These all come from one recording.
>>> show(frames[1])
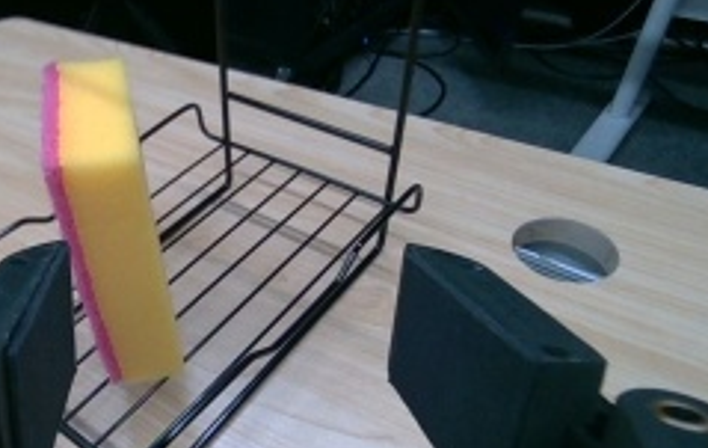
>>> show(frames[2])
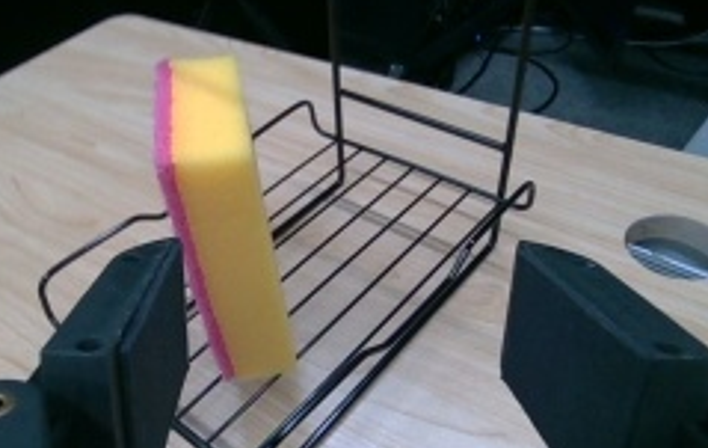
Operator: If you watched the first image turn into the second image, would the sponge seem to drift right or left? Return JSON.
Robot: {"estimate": "right"}
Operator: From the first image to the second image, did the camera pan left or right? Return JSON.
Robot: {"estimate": "left"}
